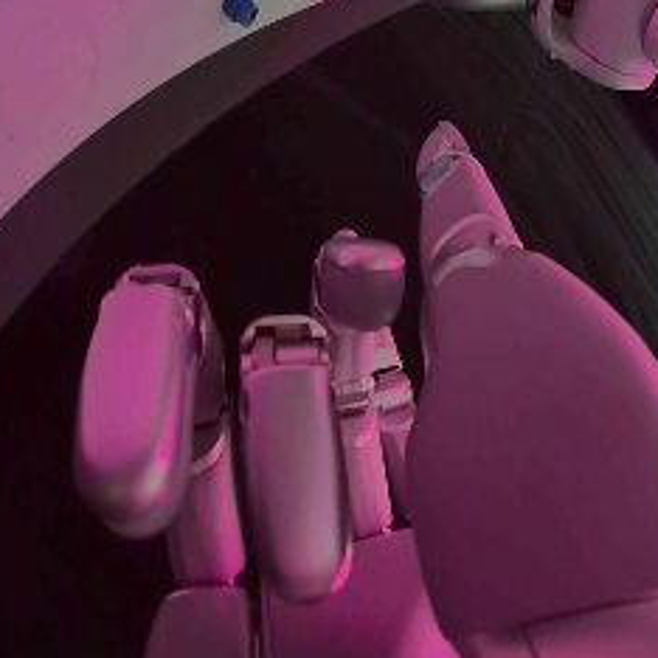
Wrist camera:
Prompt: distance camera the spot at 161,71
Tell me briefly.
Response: Depth: 24.7 centimetres.

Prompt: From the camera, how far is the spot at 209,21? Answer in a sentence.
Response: It's roughly 24.9 centimetres from the lens.

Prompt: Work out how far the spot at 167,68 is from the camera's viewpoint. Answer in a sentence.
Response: It's 25.0 centimetres away.

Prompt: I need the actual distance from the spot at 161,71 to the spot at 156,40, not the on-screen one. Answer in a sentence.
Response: The distance is about 2.7 centimetres.

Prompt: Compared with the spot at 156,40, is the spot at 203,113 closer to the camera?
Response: no

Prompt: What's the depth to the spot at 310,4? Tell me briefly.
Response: 33.6 centimetres from the camera.

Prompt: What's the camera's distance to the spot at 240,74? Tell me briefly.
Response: About 35.1 centimetres.

